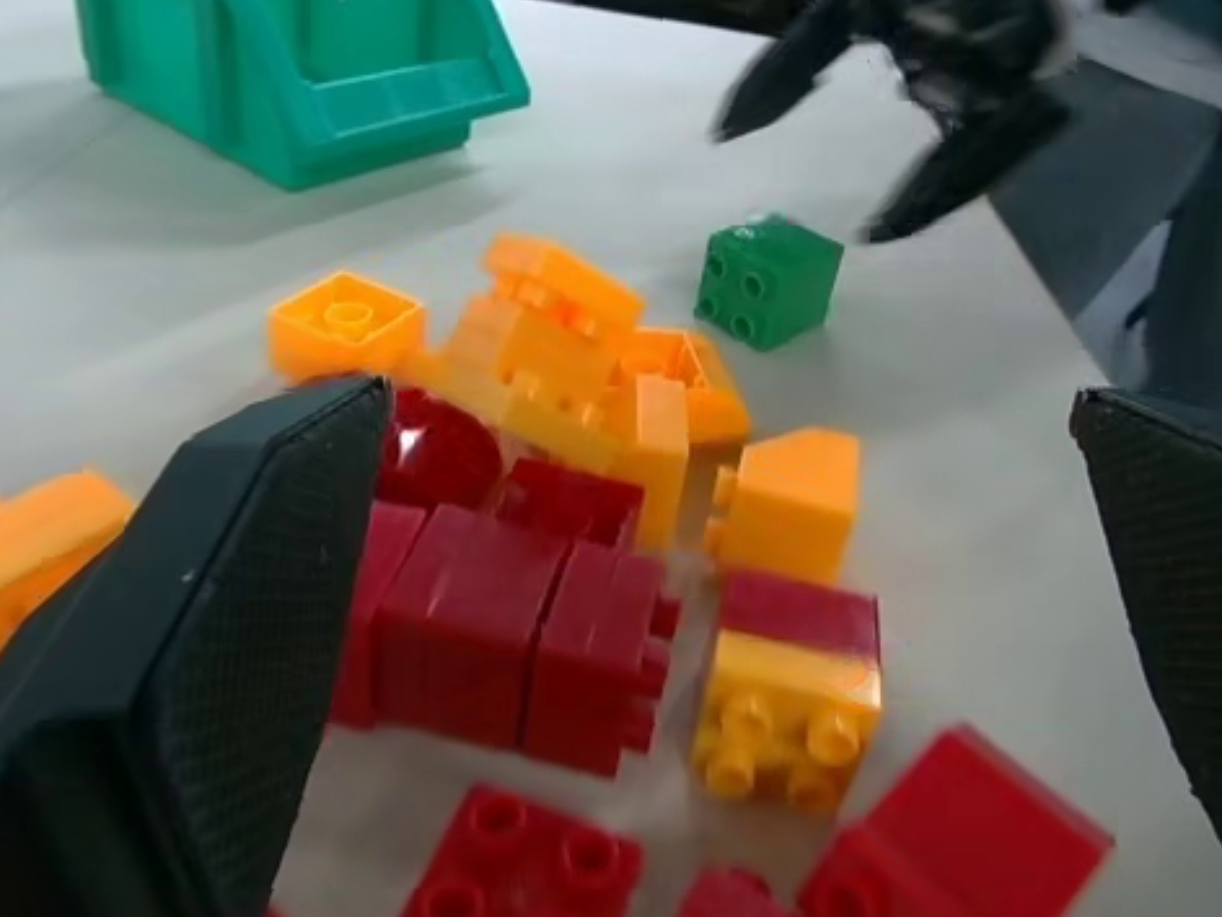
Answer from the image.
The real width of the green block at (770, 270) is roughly 4.7 cm.
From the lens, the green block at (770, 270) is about 34.4 cm away.
